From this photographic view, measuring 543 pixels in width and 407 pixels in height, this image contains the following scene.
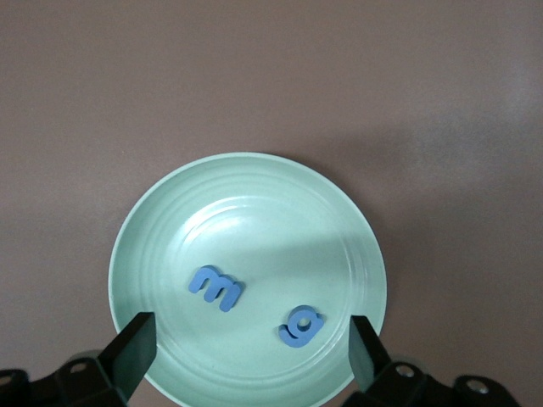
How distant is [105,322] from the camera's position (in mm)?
269

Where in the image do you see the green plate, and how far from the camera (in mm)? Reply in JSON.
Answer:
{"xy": [254, 212], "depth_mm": 251}

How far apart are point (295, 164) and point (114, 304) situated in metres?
0.166

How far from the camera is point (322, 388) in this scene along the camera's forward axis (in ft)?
0.793

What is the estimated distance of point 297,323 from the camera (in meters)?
0.252

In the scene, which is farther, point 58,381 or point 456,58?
point 456,58

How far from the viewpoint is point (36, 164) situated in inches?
10.28

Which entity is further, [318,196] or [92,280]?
[92,280]

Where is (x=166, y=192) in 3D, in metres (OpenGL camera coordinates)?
(-0.077, 0.011, -0.237)

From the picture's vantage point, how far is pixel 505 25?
0.236 m

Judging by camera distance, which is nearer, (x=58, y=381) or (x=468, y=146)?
(x=58, y=381)

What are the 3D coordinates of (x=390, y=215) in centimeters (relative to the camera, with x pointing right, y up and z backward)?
(8.9, -0.7, -25.1)

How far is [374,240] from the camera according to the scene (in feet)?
0.740

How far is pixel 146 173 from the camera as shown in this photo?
25.7 cm

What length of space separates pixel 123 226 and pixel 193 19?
0.534 ft

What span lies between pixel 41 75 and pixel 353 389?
0.351m

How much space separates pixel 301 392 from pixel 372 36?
27.2 centimetres

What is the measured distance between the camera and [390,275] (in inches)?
10.03
